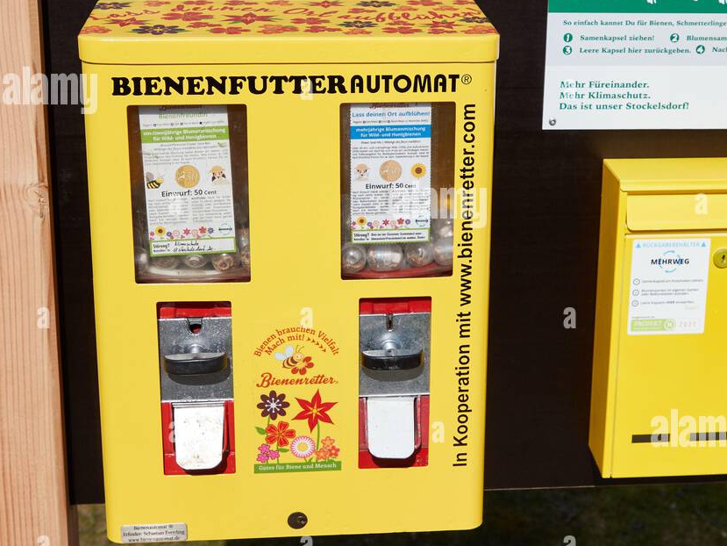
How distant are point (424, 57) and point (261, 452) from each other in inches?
34.6

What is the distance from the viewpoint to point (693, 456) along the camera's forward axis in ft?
8.59

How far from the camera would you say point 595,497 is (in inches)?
211

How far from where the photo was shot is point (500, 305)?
106 inches

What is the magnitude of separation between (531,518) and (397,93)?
334cm

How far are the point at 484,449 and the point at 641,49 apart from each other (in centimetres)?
97

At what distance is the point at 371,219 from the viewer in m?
2.37

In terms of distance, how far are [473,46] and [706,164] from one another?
663 millimetres

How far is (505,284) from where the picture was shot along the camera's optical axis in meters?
2.69

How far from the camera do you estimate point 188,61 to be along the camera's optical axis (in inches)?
86.5

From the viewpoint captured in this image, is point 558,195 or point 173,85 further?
point 558,195

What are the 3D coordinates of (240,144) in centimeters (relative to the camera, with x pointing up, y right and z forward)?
(25, -24, 232)

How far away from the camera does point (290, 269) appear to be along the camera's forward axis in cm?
237

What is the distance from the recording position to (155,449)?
247 centimetres

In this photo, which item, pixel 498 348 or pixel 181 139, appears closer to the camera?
pixel 181 139

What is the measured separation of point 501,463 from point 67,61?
1.33 metres

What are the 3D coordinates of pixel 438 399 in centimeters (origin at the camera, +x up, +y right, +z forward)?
(-26, 16, 248)

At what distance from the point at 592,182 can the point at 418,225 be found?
47 cm

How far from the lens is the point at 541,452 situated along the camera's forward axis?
111 inches

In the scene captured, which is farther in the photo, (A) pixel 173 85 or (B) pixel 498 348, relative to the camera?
(B) pixel 498 348

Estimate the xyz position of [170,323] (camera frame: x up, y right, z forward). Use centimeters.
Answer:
(-10, -38, 239)
